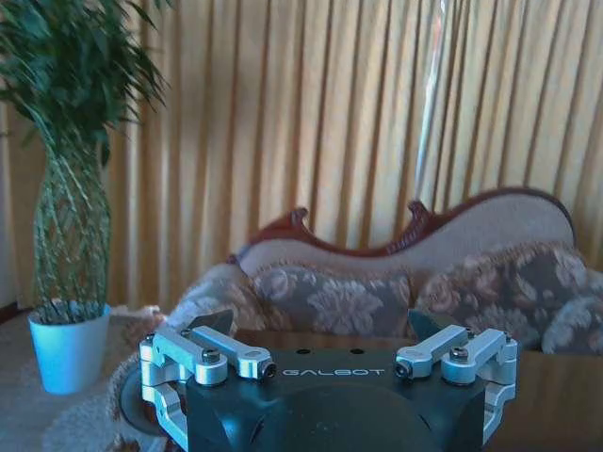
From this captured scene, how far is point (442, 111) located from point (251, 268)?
1492 mm

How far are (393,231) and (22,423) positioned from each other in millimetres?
2039

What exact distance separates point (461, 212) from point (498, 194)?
0.636 ft

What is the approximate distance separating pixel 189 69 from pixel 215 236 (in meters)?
1.02

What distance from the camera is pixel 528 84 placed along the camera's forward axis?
223.4 cm

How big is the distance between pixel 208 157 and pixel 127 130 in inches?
19.79

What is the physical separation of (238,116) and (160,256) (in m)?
1.00

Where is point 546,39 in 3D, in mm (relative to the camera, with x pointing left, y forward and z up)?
(-1452, 2189, 1141)

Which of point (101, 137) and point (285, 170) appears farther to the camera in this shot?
point (285, 170)

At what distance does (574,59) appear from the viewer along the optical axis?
2200 mm

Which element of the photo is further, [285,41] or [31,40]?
[285,41]

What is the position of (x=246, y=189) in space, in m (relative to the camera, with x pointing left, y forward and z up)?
(0.352, 2.319, 0.256)

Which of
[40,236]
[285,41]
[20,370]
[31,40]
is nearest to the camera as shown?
[31,40]

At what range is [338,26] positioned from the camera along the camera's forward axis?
214.2 centimetres

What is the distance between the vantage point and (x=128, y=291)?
238.8cm

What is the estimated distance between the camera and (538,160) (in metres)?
2.31

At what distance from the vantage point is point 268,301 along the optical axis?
5.023 feet

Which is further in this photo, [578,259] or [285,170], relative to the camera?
[285,170]

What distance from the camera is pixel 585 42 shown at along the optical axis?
7.176 ft

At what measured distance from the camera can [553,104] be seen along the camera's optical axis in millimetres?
2247

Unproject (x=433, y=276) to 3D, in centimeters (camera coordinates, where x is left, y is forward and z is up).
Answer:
(-58.5, 165.3, -20.4)

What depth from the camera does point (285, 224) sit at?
5.918 ft

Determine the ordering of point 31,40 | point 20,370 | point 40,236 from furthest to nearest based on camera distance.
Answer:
point 20,370 → point 40,236 → point 31,40
